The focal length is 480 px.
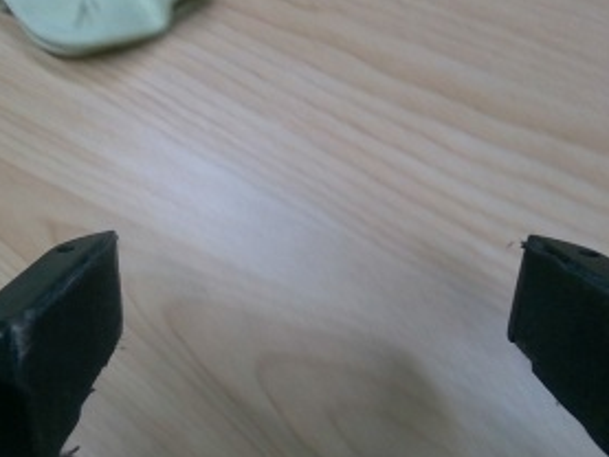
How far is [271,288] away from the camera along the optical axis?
0.435 ft

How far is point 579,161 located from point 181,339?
0.445ft

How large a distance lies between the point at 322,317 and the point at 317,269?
14 millimetres

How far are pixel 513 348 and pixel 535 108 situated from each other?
87 mm

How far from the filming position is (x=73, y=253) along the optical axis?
0.265 ft

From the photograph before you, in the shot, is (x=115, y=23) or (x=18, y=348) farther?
(x=115, y=23)

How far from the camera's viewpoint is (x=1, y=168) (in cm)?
14.9

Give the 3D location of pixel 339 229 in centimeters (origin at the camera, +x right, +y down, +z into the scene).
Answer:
(1.0, 0.0, 14.3)

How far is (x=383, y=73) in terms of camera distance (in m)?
0.17

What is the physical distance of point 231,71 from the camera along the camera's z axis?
17.3 cm

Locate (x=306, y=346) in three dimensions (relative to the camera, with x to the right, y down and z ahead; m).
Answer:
(0.000, 0.031, 0.125)

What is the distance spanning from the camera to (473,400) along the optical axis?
0.399 ft

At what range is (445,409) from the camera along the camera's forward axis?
12.0 centimetres

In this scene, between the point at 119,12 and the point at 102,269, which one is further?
the point at 119,12

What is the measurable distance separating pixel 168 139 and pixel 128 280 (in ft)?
0.17

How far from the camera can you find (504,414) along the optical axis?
0.396 ft

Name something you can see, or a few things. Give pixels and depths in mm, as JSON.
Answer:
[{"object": "sock", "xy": [91, 7], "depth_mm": 176}]

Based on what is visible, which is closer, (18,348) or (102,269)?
(18,348)
